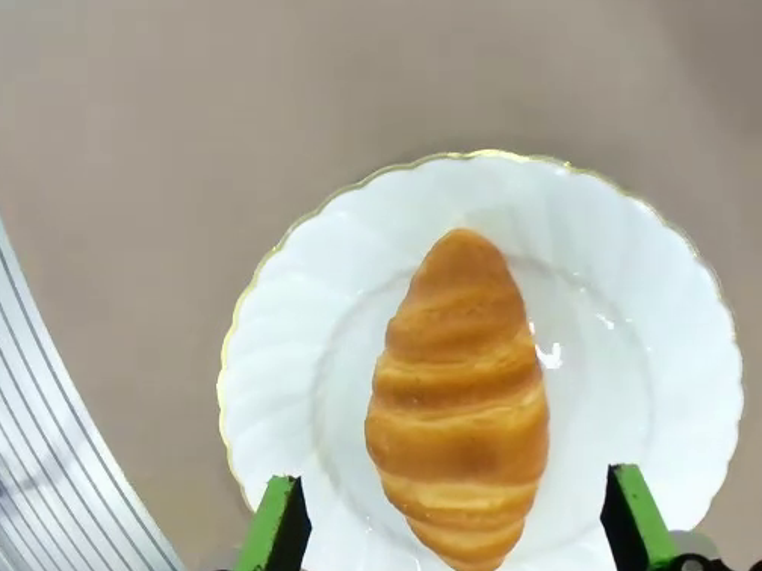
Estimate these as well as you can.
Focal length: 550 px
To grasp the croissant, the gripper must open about 6.4 cm.
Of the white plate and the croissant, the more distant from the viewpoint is the white plate.
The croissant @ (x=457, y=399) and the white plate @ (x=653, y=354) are 8.8 cm apart.
